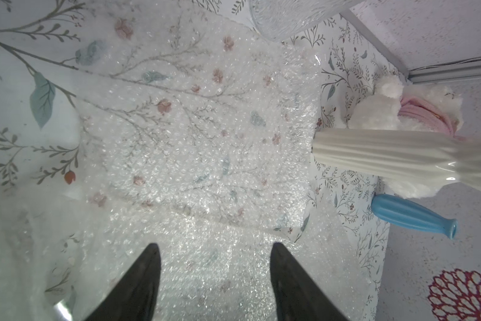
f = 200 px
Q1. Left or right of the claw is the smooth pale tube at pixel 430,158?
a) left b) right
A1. b) right

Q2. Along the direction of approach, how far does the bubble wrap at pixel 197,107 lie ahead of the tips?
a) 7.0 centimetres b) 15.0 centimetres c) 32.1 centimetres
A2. b) 15.0 centimetres

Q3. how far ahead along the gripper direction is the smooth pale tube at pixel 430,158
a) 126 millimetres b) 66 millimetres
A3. a) 126 millimetres

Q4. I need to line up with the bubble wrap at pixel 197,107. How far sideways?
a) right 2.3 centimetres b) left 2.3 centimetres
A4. b) left 2.3 centimetres

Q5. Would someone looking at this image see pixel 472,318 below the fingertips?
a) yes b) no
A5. a) yes

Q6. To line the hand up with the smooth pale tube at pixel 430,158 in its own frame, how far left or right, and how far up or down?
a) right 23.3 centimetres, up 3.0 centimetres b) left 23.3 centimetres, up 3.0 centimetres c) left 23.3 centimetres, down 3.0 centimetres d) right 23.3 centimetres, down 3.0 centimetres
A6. d) right 23.3 centimetres, down 3.0 centimetres

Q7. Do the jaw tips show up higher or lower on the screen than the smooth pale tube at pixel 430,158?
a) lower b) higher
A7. a) lower

